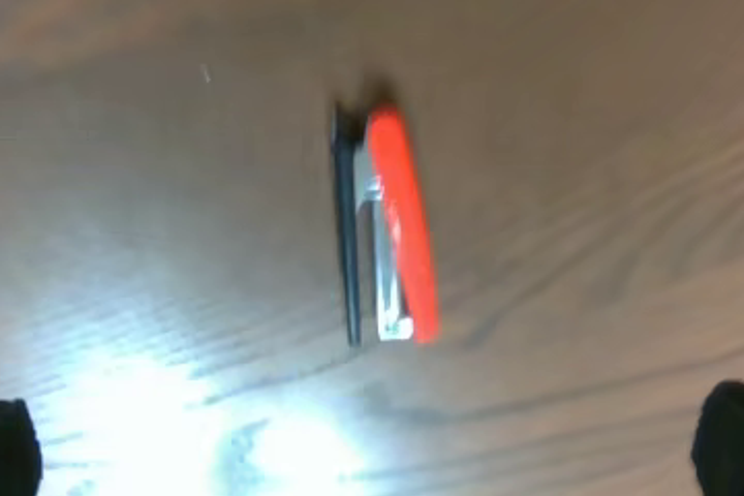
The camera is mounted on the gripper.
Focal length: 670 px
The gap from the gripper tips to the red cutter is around 19.6 cm.
